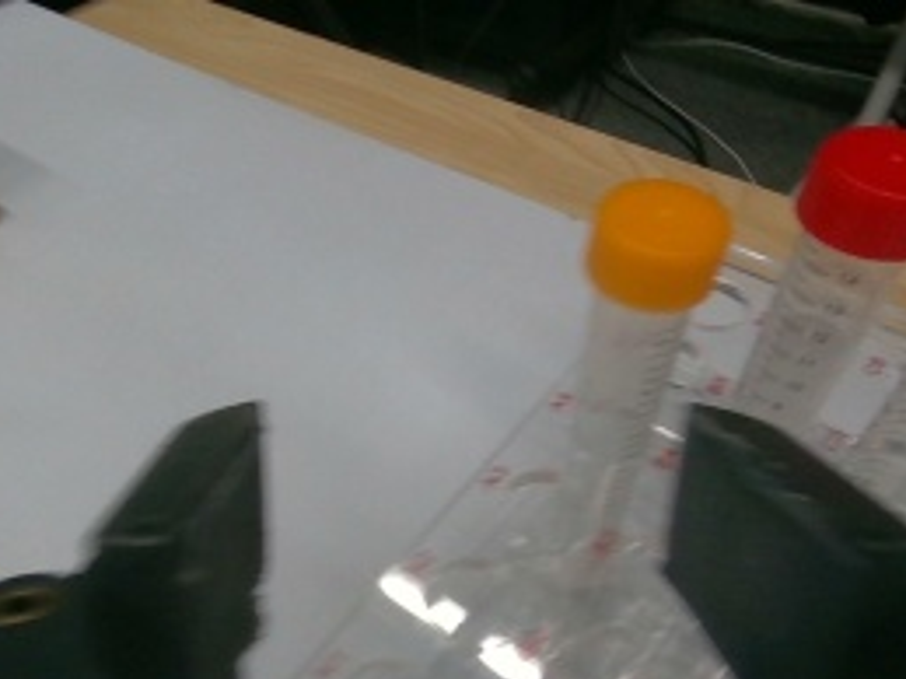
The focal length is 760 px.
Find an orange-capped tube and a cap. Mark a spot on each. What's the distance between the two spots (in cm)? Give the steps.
Orange-capped tube: at (659, 236), depth ≈ 11.3 cm
Cap: at (886, 183), depth ≈ 10.9 cm
Difference in the image plane ≈ 3.2 cm
Depth difference = 11.3 − 10.9 = 0.4 cm
Distance = √(difference in the image plane² + depth difference²) = √(3.2² + 0.4²) = 3.2 cm
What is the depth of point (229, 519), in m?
0.077
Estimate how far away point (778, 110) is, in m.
1.529
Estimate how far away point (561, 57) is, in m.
1.481
